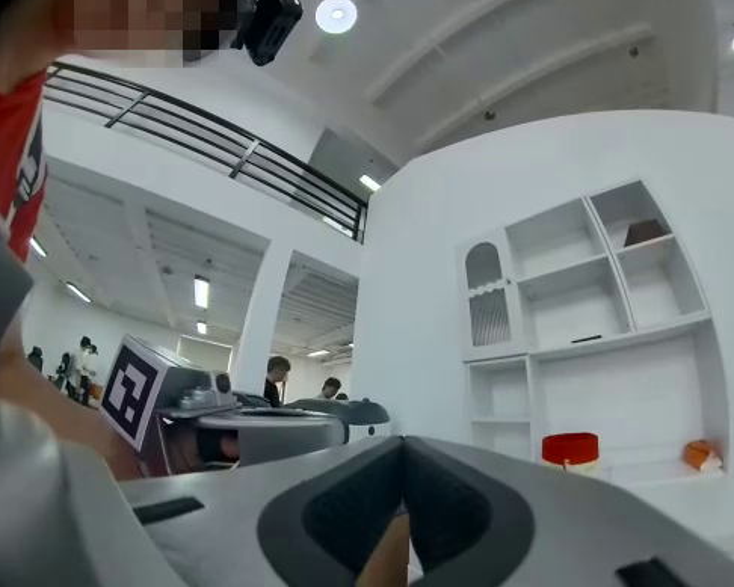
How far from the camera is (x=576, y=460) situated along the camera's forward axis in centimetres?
34.8

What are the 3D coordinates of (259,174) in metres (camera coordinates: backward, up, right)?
(-2.324, 1.287, -1.189)

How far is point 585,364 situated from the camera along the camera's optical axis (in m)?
0.653

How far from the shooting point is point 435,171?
203.8 cm

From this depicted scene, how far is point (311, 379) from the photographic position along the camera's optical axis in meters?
6.002

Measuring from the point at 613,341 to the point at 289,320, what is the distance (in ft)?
13.932

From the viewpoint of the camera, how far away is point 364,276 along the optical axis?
236.9 cm

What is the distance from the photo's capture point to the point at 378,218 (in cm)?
259.9

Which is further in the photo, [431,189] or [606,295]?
[431,189]

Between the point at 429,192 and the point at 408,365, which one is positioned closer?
the point at 408,365

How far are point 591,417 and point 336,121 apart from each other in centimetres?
422.5

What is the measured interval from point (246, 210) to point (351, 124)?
231.4 cm

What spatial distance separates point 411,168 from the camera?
8.053 ft

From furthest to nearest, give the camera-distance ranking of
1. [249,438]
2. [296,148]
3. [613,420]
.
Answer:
1. [296,148]
2. [613,420]
3. [249,438]

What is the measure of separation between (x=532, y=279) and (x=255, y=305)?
1.816 metres

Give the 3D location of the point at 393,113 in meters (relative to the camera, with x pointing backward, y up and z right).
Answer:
(-3.379, 3.042, 0.325)

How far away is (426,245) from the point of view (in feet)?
5.749

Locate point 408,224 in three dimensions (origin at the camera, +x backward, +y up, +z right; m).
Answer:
(-2.059, 0.647, 0.368)

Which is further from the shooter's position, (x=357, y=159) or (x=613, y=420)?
(x=357, y=159)

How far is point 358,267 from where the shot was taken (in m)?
2.491

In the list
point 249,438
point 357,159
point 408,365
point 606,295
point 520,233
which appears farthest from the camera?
point 357,159

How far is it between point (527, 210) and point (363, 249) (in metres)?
1.766

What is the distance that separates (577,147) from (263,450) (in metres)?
1.878
